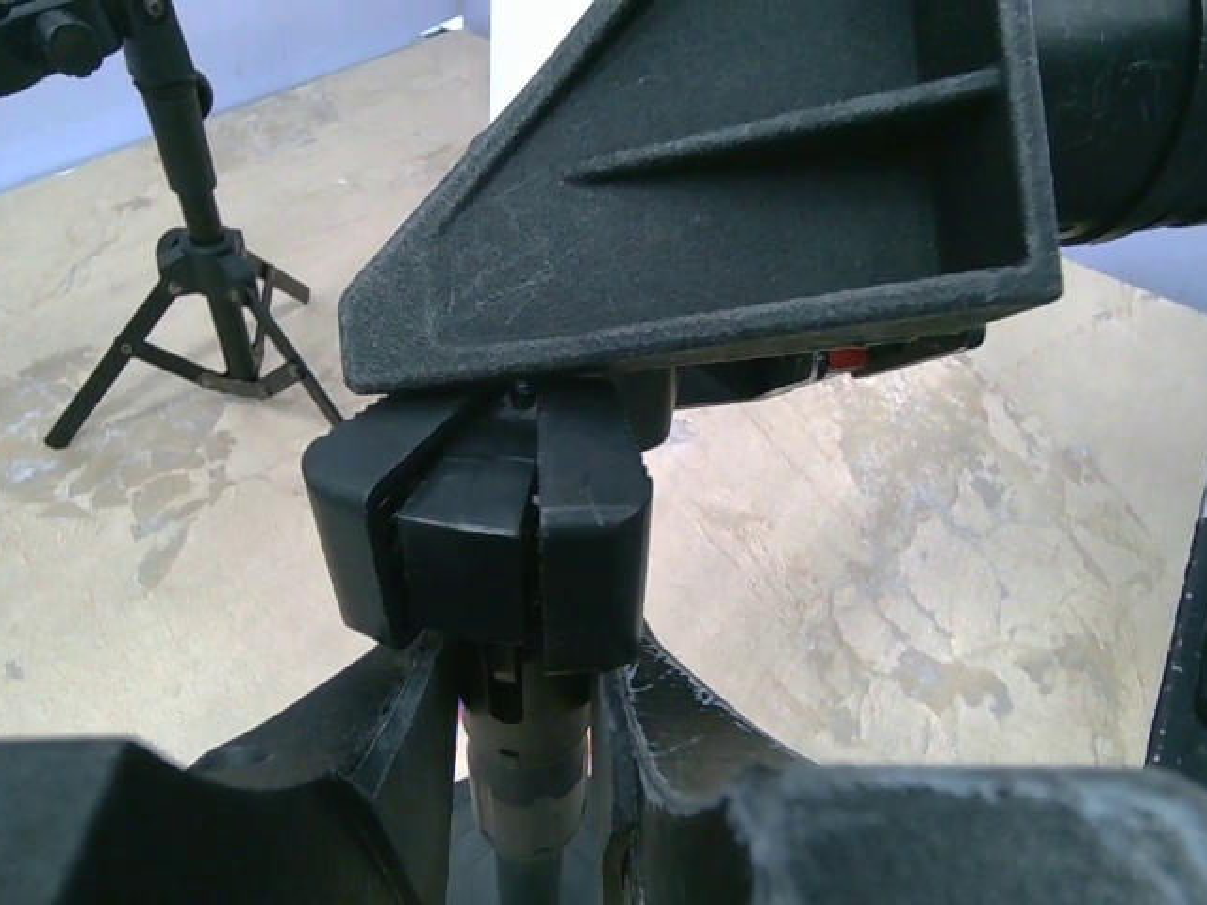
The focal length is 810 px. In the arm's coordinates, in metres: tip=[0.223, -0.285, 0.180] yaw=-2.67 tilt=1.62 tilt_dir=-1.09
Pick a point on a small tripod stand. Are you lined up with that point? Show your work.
Small tripod stand: at (0, 46)
Where the gripper would land, going straight down: (533, 597)
Error right in the picture ~ -0.171 m
Error up in the picture ~ 0.177 m
Picture right, in the arm's axes = (cos(yaw), sin(yaw)) = (cos(-2.67), sin(-2.67)) = (-0.891, -0.454)
Picture up, in the arm's axes = (-sin(yaw), cos(yaw)) = (0.454, -0.891)
Move = error right * picture right + error up * picture up = -0.171 * (-0.891, -0.454) + 0.177 * (0.454, -0.891) = (0.233, -0.080) m
Target = tip + move = (0.223, -0.285) + (0.233, -0.080) = (0.456, -0.365) m
Distance to move = sqrt(0.233**2 + (-0.080)**2) = 0.246 m
Lined up (within 0.02 m)? 0.246 >= 0.02, so no
